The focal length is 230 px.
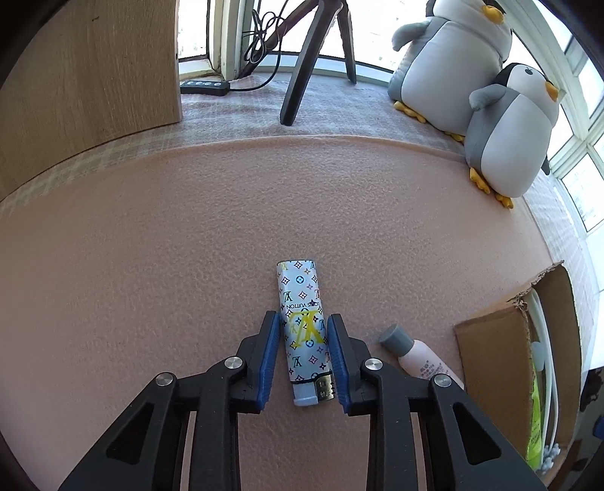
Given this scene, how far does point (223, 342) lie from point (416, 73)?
1.263 feet

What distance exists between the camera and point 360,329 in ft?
0.441

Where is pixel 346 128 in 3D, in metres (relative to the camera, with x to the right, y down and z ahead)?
(0.047, -0.141, 0.224)

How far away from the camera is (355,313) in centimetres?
13.8

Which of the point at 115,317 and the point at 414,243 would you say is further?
the point at 414,243

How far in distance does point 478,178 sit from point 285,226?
26.3 cm

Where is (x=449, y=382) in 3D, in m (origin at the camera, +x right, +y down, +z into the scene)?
(0.052, 0.044, 0.062)

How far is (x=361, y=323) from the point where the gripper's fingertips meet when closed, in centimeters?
3.7

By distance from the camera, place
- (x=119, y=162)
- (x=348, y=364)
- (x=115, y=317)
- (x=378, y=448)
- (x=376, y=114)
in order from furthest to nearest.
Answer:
(x=376, y=114)
(x=119, y=162)
(x=115, y=317)
(x=348, y=364)
(x=378, y=448)

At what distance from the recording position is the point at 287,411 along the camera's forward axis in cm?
10.7

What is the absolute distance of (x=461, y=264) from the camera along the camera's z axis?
172mm

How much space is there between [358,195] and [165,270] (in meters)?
0.152

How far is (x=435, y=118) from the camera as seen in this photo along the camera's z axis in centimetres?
26.3

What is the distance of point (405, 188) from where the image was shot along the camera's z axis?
0.195 metres

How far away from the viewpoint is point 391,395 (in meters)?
0.061

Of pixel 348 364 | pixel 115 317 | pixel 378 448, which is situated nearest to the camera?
pixel 378 448

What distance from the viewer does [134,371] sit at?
0.321ft

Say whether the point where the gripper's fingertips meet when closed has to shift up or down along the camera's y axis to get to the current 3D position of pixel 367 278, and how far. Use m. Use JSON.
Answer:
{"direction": "up", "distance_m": 0.021}

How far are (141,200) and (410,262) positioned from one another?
0.210 metres

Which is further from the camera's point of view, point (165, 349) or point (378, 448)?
point (165, 349)

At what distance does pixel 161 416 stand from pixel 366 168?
8.64 inches

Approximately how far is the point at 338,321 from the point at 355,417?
63 millimetres

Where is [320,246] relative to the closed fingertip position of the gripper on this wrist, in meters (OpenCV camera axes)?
(0.012, -0.042, 0.022)

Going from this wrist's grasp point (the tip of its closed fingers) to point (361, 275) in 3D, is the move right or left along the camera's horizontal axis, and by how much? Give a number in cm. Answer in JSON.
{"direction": "right", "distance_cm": 3.8}

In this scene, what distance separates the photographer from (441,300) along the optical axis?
6.05 inches

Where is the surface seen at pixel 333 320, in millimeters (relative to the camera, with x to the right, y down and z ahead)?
(15, 31, 113)
